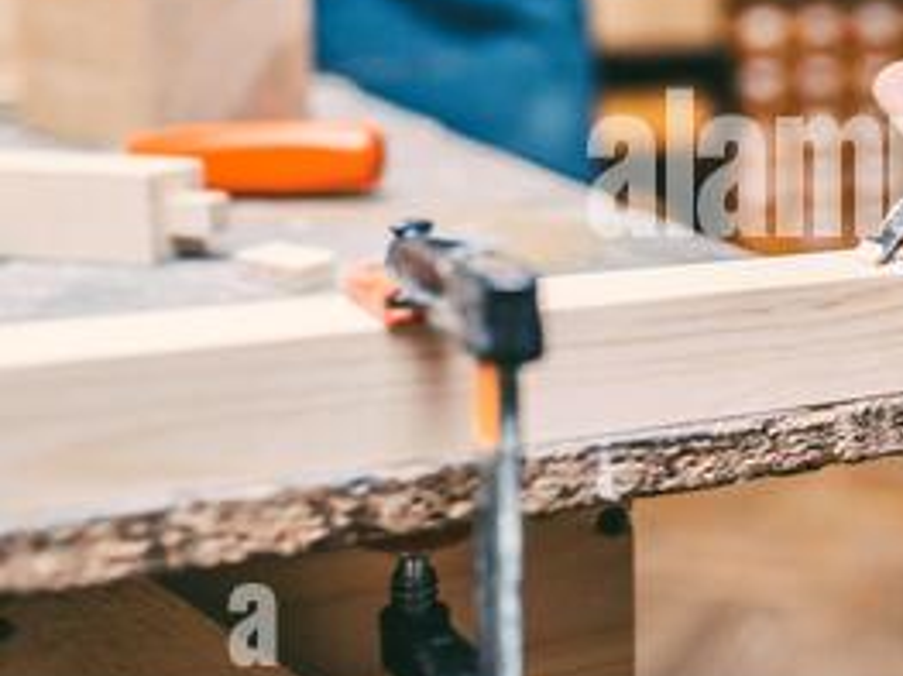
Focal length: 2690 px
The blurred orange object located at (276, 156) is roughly 30 mm across.
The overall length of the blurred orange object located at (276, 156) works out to 104 mm.
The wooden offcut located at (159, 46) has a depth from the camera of 1167 mm.
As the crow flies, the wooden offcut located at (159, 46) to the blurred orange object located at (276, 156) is 108 mm.
